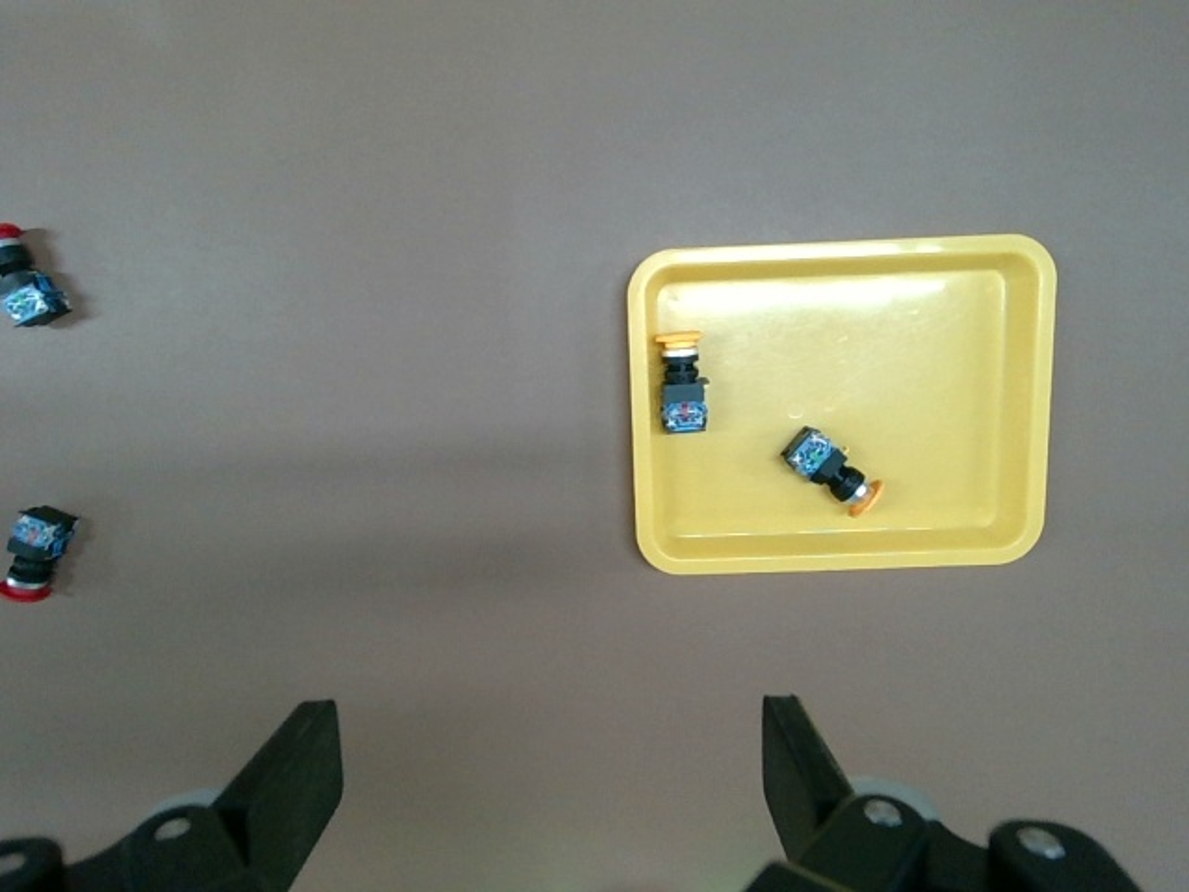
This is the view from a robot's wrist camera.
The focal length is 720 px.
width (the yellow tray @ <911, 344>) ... 335 millimetres
